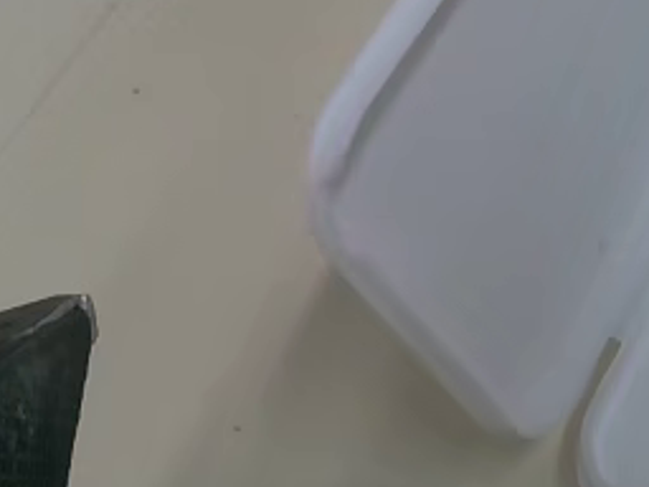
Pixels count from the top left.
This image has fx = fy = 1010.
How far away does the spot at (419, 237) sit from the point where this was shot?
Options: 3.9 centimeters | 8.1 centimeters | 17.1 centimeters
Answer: 17.1 centimeters
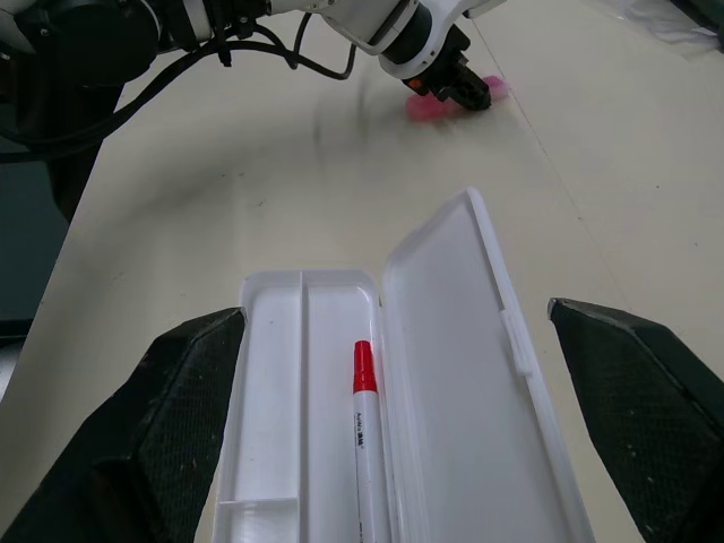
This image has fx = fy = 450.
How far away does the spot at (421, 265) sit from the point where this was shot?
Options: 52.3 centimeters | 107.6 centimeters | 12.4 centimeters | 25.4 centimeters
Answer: 25.4 centimeters
